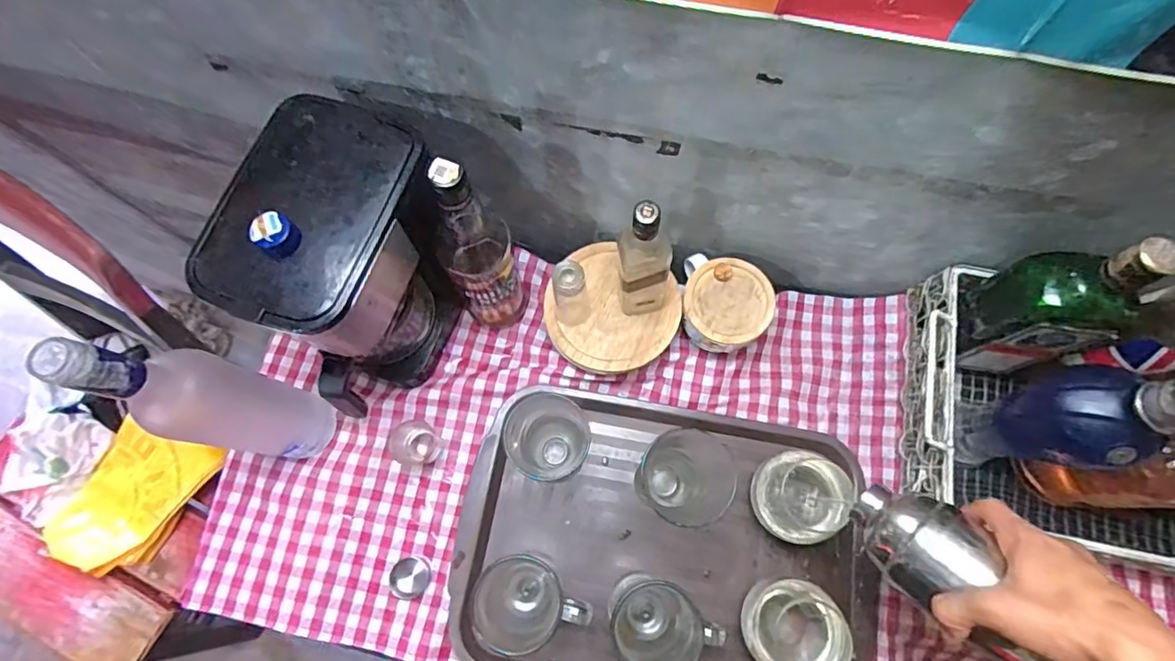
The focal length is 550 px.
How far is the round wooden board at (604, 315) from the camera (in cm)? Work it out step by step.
Endpoints: (543, 308), (682, 308)
Actual size ≈ 15.9 cm
Apparent size = 682 - 543 = 139 px
Depth = focal length * actual size / apparent size = 550 * 15.9 / 139 = 62.9 cm
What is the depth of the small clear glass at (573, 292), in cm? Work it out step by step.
Endpoints: (566, 258), (575, 325)
Actual size ≈ 7.2 cm
Apparent size = sqrt((575 - 566)^2 + (325 - 258)^2) = 68 px
Depth = focal length * actual size / apparent size = 550 * 7.2 / 68 = 58.2 cm
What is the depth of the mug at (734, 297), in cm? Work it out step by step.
Endpoints: (728, 257), (728, 353)
Actual size ≈ 11.1 cm
Apparent size = 353 - 257 = 96 px
Depth = focal length * actual size / apparent size = 550 * 11.1 / 96 = 63.6 cm
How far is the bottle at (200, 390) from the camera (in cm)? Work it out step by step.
Endpoints: (26, 368), (337, 420)
Actual size ≈ 27.6 cm
Apparent size = sqrt((337 - 26)^2 + (420 - 368)^2) = 315 px
Depth = focal length * actual size / apparent size = 550 * 27.6 / 315 = 48.2 cm
